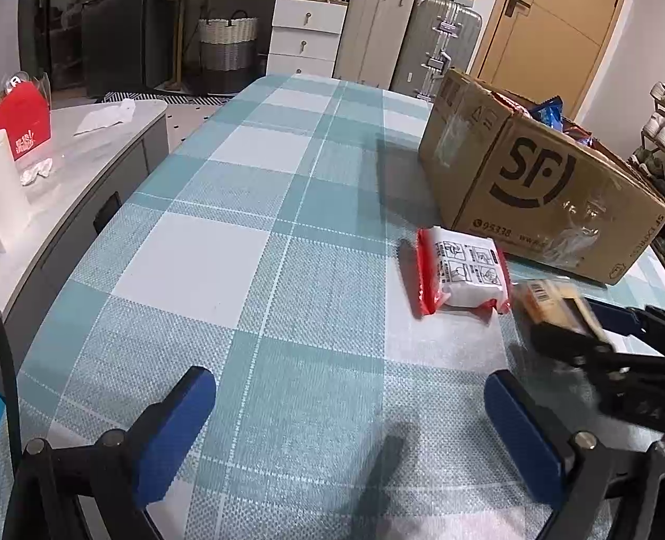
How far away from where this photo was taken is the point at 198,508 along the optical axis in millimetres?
93

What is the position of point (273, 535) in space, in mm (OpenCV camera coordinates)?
(-24, 101, 92)

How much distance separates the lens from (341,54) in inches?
53.21

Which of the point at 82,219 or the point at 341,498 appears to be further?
the point at 82,219

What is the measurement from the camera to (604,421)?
0.139m

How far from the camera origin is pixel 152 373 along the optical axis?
5.01 inches

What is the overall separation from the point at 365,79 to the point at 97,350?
1678 millimetres

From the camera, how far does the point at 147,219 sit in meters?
0.191

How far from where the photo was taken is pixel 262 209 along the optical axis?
21.6cm

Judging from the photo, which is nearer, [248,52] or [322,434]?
[322,434]

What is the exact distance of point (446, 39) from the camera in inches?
47.32

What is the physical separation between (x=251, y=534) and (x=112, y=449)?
6.8cm

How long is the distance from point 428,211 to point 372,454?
191mm

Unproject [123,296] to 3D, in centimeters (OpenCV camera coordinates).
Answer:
(-11.5, 1.4, 15.1)

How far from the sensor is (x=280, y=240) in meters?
0.198

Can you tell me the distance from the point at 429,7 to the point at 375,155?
1448 millimetres

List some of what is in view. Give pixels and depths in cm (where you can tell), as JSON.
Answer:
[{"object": "box", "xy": [532, 194], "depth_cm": 18.1}, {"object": "grey side counter", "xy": [70, 178]}, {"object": "cracker pack", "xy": [548, 303], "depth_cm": 17.0}]

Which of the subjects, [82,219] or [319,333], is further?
[82,219]
